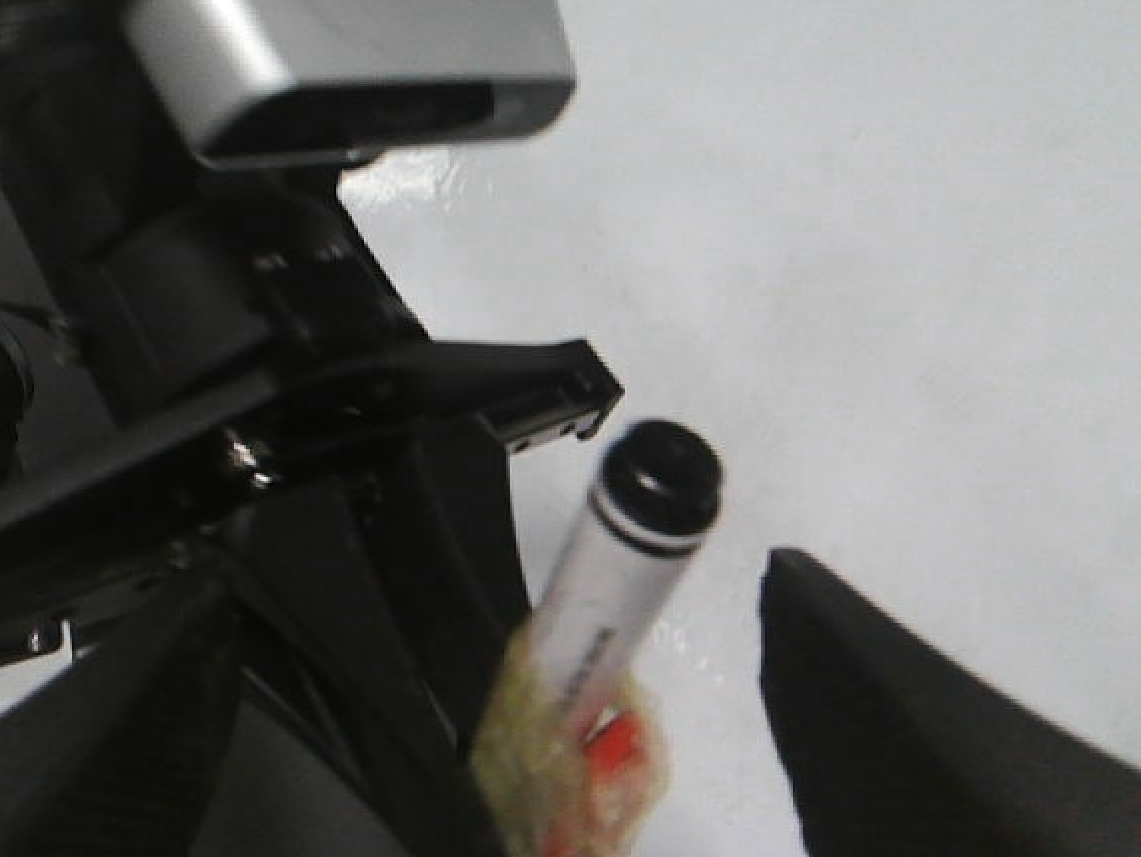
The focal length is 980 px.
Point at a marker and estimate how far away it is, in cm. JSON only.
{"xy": [649, 511], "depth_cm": 11.2}
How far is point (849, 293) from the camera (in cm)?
33.8
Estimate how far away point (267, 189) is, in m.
0.182
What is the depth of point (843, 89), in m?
0.380
